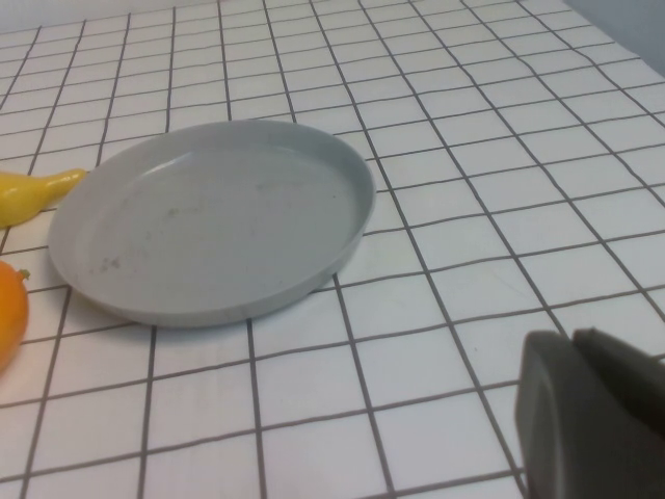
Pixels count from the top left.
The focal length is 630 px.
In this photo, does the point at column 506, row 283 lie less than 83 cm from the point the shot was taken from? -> Yes.
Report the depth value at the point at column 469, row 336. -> Approx. 32 cm.
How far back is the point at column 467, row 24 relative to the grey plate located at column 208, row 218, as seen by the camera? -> Approx. 25 cm.
